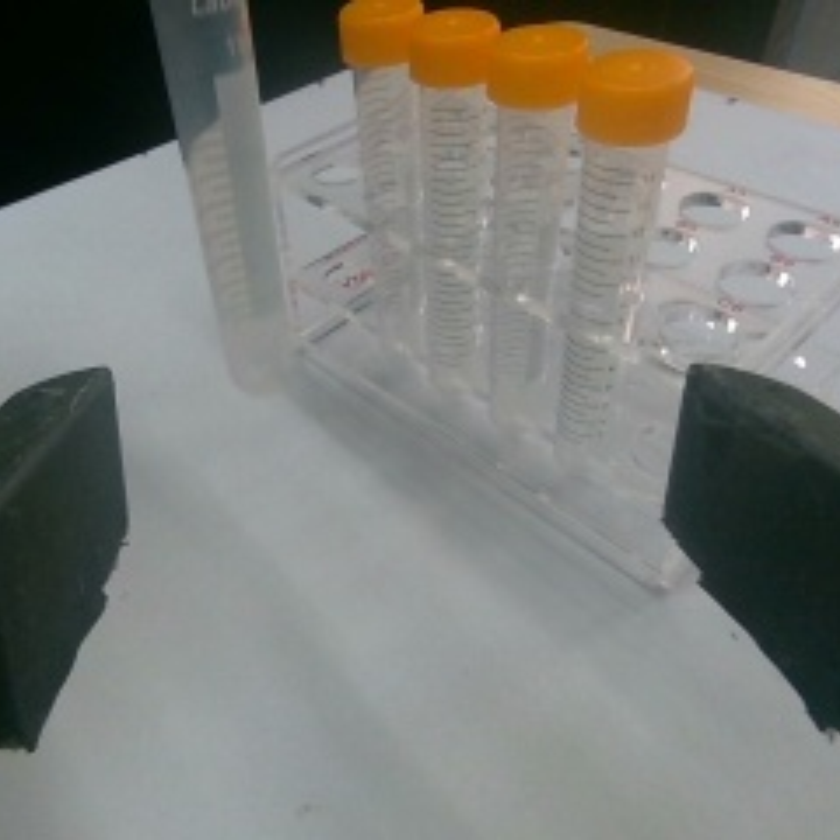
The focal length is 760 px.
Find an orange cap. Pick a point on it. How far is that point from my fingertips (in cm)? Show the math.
Where the fingertips would meet: at (402, 464), depth ≈ 11.2 cm
Orange cap: at (638, 78), depth ≈ 14.1 cm
Ahead = object depth - fingertip depth = 14.1 - 11.2 = 2.9 cm
Right of the fingertips ≈ 4.7 cm
Down from the fingertips ≈ -7.0 cm
Distance = √(ahead² + right² + down²) = √(2.9² + 4.7² + (-7.0)²) = 8.9 cm
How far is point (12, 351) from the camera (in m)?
0.301
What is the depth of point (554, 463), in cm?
22.9
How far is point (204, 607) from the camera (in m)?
0.211
